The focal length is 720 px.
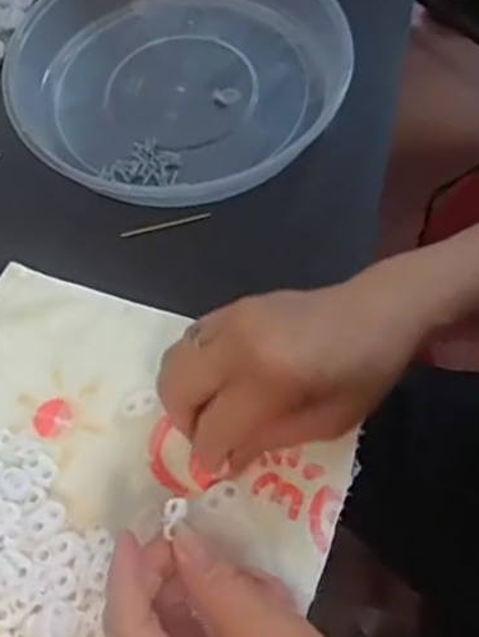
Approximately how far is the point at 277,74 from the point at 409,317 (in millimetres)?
253

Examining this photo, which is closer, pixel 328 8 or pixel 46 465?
pixel 46 465

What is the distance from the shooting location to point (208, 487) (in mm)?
387

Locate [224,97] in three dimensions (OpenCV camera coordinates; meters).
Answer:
(-0.011, -0.159, 0.517)

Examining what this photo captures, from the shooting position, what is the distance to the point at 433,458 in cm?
55.1

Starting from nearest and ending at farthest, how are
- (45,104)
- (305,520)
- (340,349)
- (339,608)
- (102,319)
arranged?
1. (340,349)
2. (305,520)
3. (102,319)
4. (45,104)
5. (339,608)

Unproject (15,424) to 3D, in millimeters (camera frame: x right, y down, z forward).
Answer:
(-127, 60, 409)

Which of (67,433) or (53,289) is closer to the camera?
(67,433)

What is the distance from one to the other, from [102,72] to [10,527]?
1.096 ft

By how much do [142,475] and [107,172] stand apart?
0.688ft

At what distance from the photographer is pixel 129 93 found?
0.524 metres

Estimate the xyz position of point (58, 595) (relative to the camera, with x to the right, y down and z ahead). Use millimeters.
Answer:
(-90, 137, 360)

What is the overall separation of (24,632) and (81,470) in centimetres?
8.4

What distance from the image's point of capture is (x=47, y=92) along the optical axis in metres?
0.499

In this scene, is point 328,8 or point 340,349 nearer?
point 340,349

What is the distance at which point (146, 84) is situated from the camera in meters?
0.528

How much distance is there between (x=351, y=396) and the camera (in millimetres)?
342

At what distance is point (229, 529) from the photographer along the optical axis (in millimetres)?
376

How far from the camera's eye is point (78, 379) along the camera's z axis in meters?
0.419

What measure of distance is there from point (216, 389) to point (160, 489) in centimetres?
8.1

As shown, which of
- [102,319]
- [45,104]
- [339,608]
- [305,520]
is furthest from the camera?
[339,608]

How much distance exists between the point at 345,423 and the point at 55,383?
172mm

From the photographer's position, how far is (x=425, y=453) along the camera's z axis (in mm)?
552
